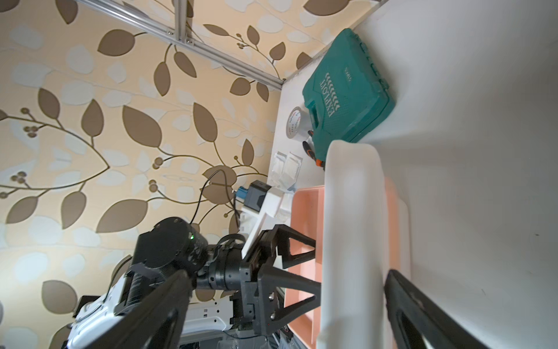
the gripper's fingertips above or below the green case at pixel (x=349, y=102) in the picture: Below.
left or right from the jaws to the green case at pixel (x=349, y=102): Right.
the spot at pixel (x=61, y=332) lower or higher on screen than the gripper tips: Lower.
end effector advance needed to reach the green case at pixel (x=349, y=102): 35 centimetres.
